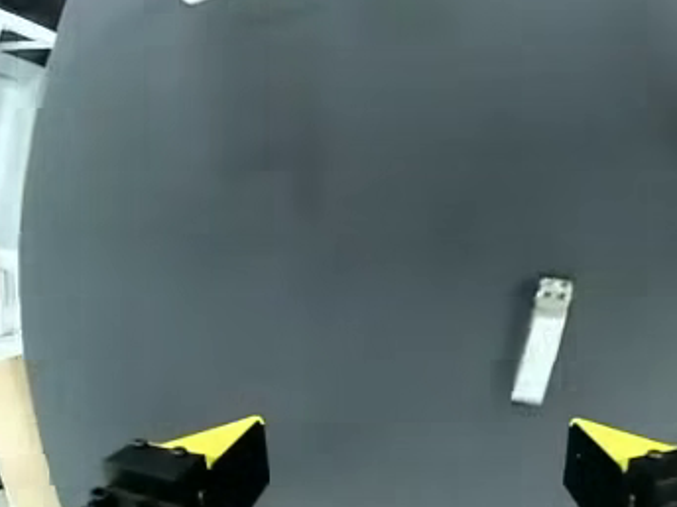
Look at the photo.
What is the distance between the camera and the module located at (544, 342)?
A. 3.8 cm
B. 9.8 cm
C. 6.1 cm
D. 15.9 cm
D. 15.9 cm
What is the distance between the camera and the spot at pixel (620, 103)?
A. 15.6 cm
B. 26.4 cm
A. 15.6 cm
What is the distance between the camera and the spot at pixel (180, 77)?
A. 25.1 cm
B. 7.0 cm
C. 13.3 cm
A. 25.1 cm
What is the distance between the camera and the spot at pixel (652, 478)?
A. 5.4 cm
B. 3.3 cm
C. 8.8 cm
A. 5.4 cm
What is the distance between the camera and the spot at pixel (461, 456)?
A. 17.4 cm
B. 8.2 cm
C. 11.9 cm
A. 17.4 cm
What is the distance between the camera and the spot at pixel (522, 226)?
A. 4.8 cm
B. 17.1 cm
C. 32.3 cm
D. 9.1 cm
B. 17.1 cm
